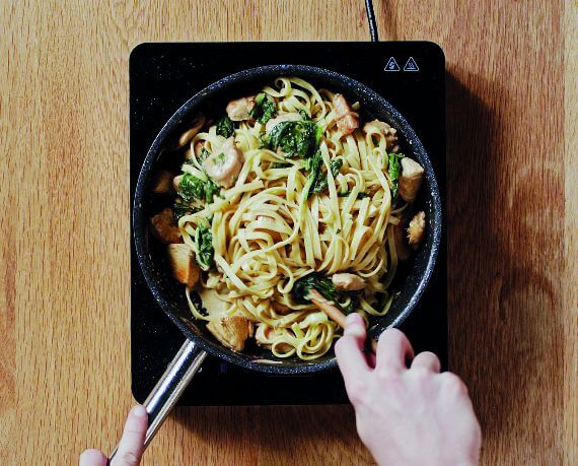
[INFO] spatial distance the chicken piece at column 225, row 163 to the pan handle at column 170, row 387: 8.2 in
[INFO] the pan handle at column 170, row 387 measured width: 0.9 in
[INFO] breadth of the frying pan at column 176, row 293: 10.6 in
